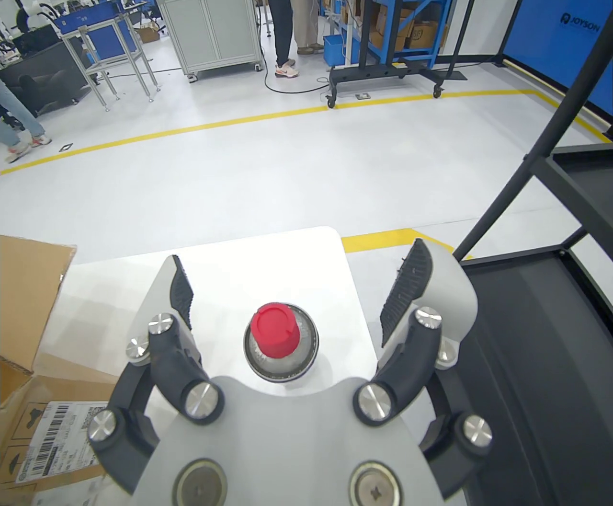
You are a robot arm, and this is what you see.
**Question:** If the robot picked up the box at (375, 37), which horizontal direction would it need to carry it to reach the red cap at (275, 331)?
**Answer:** left

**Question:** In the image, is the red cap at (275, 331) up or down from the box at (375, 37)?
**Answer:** down

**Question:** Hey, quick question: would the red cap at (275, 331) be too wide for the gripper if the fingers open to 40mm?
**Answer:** nope

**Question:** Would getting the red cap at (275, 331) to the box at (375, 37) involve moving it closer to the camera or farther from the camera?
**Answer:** farther

